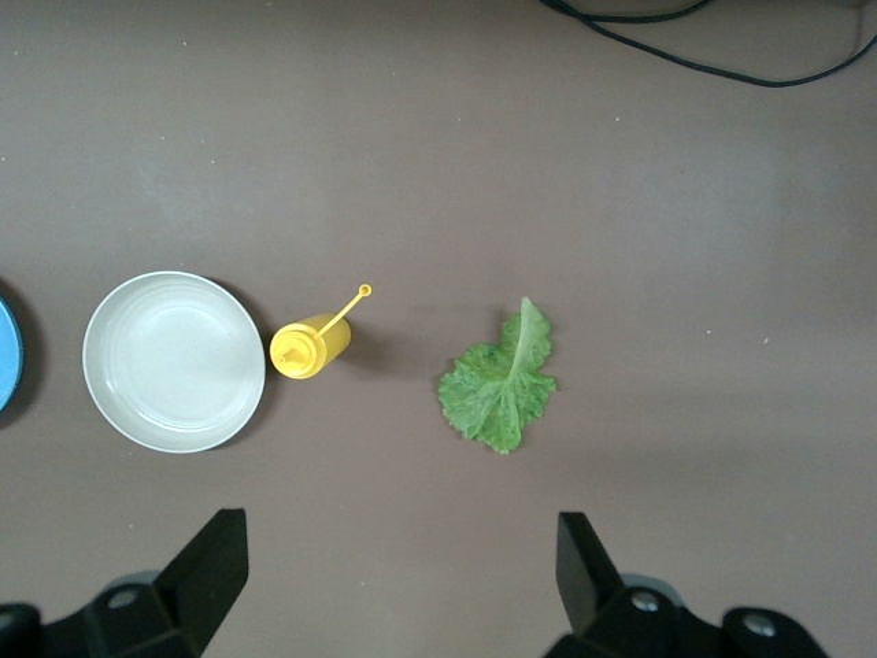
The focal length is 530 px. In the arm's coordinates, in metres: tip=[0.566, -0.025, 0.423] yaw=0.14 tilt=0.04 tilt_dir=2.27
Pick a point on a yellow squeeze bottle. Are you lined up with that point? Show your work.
Yellow squeeze bottle: at (309, 343)
Where the gripper would land: (435, 352)
Offset right in the picture: about -0.100 m
Offset up in the picture: about 0.028 m
Picture right, in the arm's axes = (cos(yaw), sin(yaw)) = (cos(0.14), sin(0.14)) = (0.990, 0.140)
Picture up, in the arm's axes = (-sin(yaw), cos(yaw)) = (-0.140, 0.990)
Move = offset right * picture right + offset up * picture up = -0.100 * (0.990, 0.140) + 0.028 * (-0.140, 0.990) = (-0.103, 0.014) m
Target = tip + move = (0.566, -0.025) + (-0.103, 0.014) = (0.463, -0.011) m
Distance to move = sqrt((-0.103)^2 + 0.014^2) = 0.104 m
Lined up (within 0.02 m)? 0.104 >= 0.02, so no
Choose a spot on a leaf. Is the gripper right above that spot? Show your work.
Leaf: at (495, 391)
Where the gripper would land: (435, 352)
Offset right in the picture: about 0.064 m
Offset up in the picture: about -0.039 m
Picture right, in the arm's axes = (cos(yaw), sin(yaw)) = (cos(0.14), sin(0.14)) = (0.990, 0.140)
Picture up, in the arm's axes = (-sin(yaw), cos(yaw)) = (-0.140, 0.990)
Move = offset right * picture right + offset up * picture up = 0.064 * (0.990, 0.140) + (-0.039) * (-0.140, 0.990) = (0.069, -0.030) m
Target = tip + move = (0.566, -0.025) + (0.069, -0.030) = (0.635, -0.055) m
Distance to move = sqrt(0.069^2 + (-0.030)^2) = 0.075 m
Lined up (within 0.02 m)? 0.075 >= 0.02, so no
